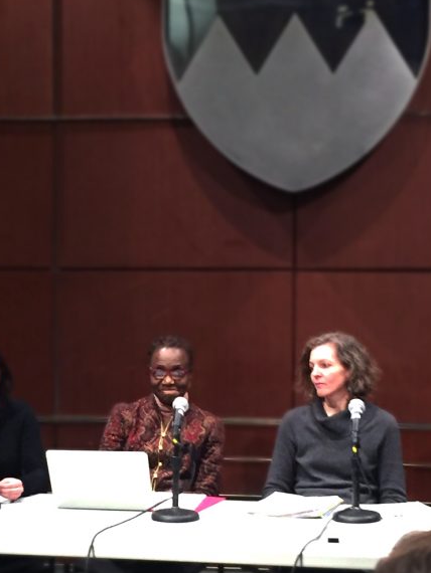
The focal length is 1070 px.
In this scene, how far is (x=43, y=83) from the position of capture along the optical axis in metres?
4.61

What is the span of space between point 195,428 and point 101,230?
116 centimetres

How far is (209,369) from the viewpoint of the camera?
15.1ft

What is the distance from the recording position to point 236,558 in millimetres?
2713

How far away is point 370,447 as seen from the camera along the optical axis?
3.61 metres

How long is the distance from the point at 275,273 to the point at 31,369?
1.14 m

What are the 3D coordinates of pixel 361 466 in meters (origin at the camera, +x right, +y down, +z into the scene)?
(0.49, 0.60, 3.59)

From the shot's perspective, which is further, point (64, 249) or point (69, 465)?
point (64, 249)

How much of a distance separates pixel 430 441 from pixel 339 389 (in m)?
0.94

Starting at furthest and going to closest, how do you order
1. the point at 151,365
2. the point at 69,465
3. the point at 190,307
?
the point at 190,307, the point at 151,365, the point at 69,465

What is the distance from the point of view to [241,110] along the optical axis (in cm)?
448

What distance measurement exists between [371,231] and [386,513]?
5.35 feet

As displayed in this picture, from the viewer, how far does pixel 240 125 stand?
448cm

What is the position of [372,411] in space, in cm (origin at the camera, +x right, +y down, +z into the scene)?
(54, 43, 369)

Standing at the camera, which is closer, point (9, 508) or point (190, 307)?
point (9, 508)

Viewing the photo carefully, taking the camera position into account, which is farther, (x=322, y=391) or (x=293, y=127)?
(x=293, y=127)

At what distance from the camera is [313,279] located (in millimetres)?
4565

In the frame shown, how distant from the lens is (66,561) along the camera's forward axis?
2.82 m

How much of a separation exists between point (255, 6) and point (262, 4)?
3 cm

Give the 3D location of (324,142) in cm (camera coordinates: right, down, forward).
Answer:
(44, -59, 444)

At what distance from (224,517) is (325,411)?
73 centimetres

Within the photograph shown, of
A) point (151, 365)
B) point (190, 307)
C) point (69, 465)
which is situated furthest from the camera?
point (190, 307)

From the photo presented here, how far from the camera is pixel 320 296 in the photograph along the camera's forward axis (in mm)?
4562
